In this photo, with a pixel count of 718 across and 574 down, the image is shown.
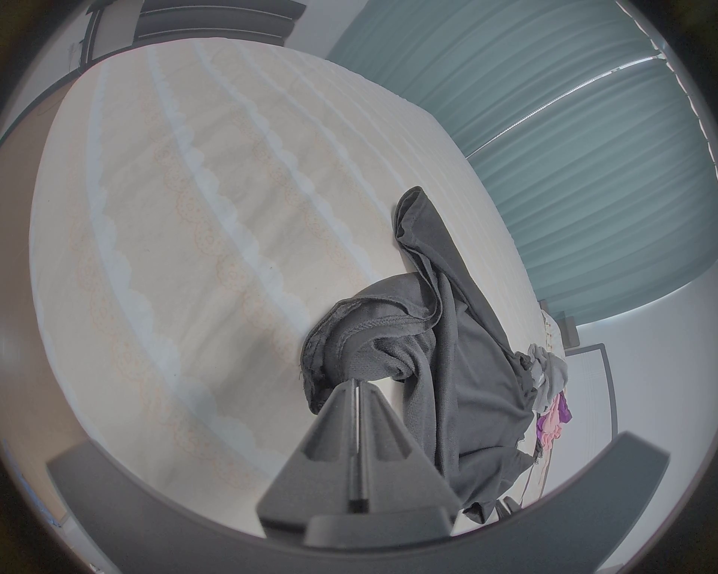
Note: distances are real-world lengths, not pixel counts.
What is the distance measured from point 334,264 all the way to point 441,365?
133 mm

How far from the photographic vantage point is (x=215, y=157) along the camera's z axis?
4.37 inches

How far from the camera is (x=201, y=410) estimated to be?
0.238 feet

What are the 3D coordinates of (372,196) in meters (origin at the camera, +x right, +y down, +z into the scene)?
(0.016, -0.103, 0.207)

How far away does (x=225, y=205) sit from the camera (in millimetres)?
110

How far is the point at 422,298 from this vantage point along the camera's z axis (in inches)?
7.02

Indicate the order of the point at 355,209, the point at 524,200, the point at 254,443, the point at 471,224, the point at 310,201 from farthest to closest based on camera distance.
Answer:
the point at 524,200 → the point at 471,224 → the point at 355,209 → the point at 310,201 → the point at 254,443

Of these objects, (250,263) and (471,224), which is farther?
(471,224)

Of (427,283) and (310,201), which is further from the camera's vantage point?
(427,283)

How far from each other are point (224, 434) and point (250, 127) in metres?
0.239

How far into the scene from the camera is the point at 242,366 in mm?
92

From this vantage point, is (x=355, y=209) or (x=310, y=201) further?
(x=355, y=209)

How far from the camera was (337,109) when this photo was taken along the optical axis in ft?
0.767

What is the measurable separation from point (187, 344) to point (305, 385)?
0.071 meters

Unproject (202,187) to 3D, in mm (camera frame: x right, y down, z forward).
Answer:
(-107, -68, 102)

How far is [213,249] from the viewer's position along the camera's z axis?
0.328 feet

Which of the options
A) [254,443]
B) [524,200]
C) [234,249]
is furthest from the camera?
[524,200]

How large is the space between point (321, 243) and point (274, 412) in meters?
0.121

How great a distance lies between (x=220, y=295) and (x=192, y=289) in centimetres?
1.6

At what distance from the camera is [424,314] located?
168 mm

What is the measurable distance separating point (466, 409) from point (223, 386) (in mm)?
253

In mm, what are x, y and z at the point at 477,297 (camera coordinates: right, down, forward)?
(172, 15, 251)

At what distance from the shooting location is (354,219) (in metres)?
0.178
